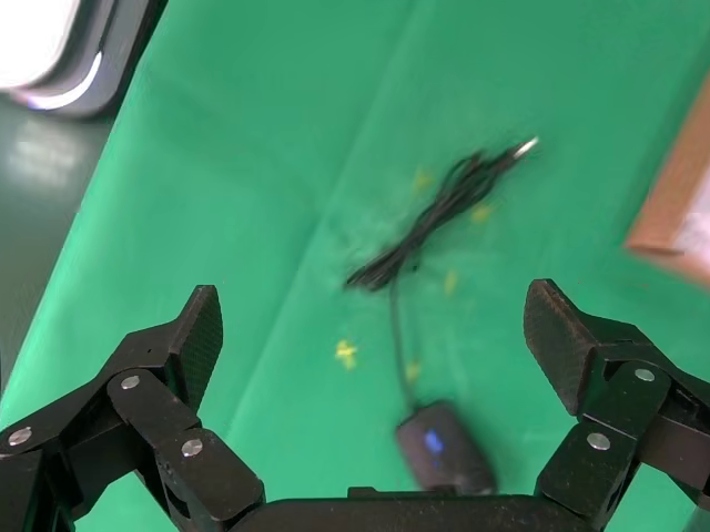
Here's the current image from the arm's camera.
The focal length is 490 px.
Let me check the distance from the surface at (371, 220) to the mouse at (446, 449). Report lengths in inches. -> Approximately 7.3 in.
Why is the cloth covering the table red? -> The cloth isn't red; it's green.
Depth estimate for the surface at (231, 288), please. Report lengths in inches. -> Approximately 13.7 in.
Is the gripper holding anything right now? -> No, its jaws are open and nothing is held between them.
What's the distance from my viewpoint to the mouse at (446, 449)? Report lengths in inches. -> Approximately 14.7 in.
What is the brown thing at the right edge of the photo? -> Part of a cardboard box
